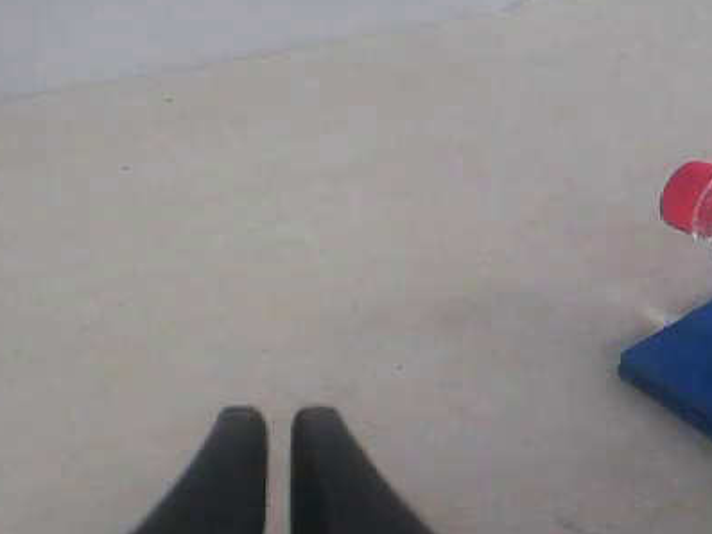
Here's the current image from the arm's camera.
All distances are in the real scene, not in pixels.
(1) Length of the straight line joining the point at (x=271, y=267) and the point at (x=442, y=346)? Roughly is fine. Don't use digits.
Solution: ten centimetres
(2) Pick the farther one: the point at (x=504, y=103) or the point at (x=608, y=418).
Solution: the point at (x=504, y=103)
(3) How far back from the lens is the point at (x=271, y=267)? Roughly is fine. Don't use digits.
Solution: forty-three centimetres
